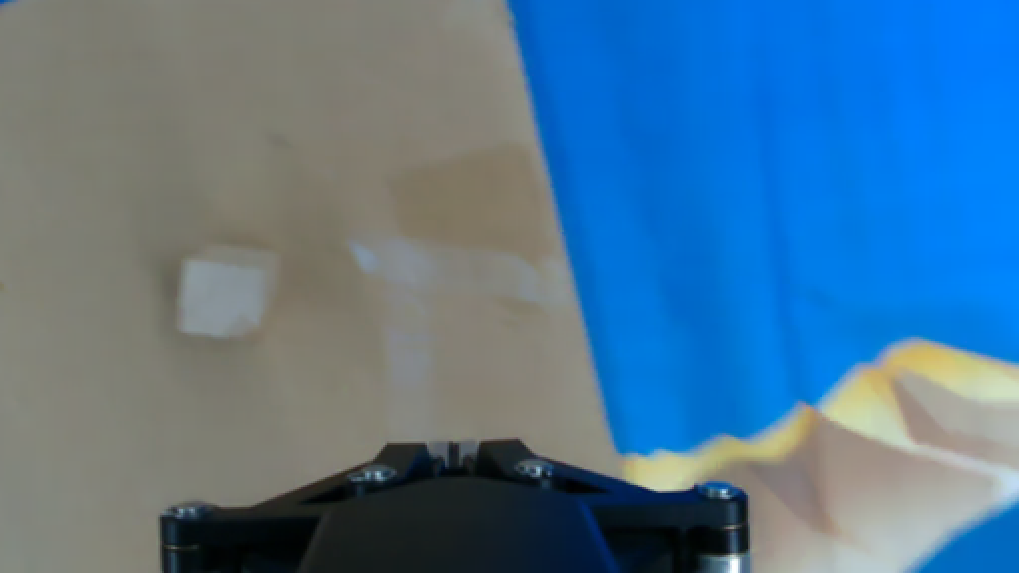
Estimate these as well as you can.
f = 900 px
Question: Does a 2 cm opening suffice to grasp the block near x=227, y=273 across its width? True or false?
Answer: false

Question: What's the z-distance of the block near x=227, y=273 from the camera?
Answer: 38.7 cm

